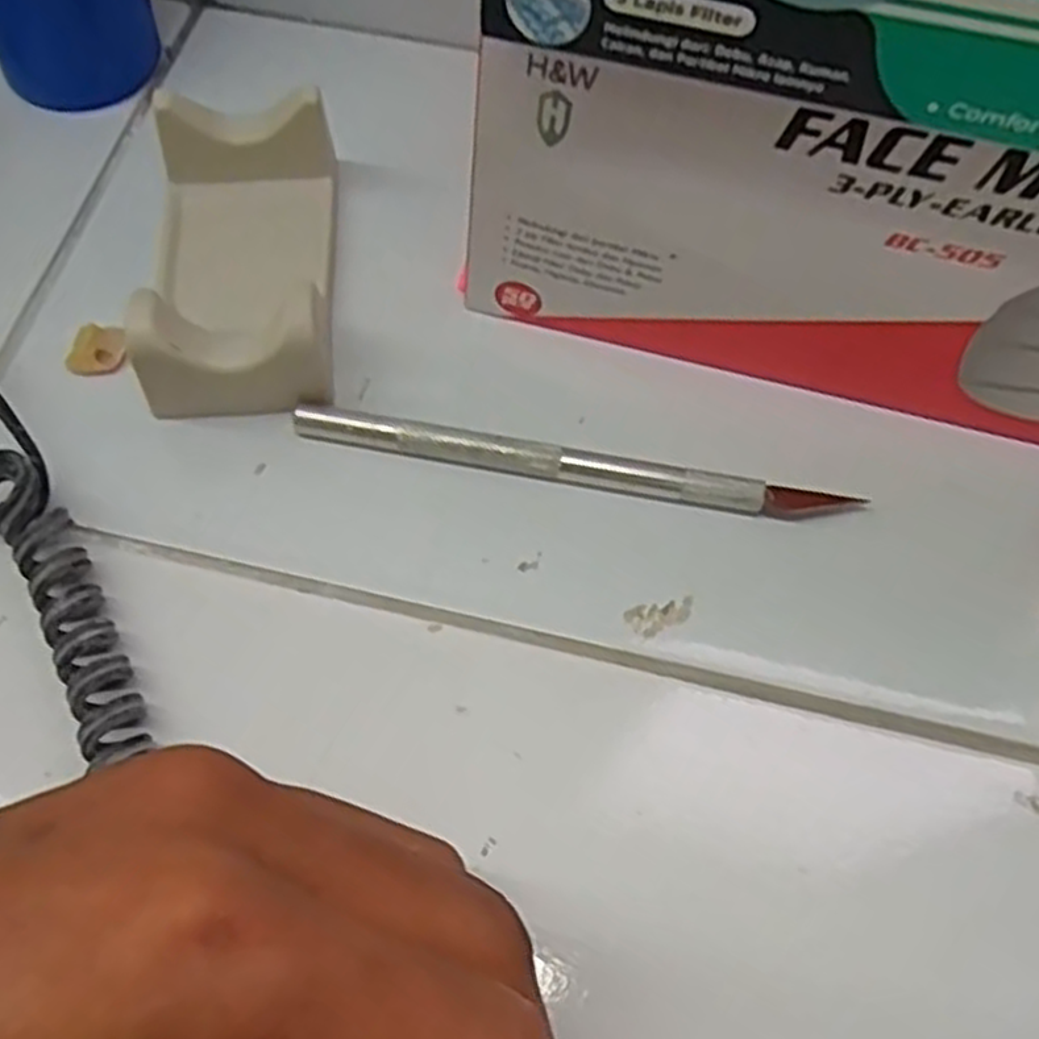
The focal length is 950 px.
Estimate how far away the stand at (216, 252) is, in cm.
24.7
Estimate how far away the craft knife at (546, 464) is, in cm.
23.5
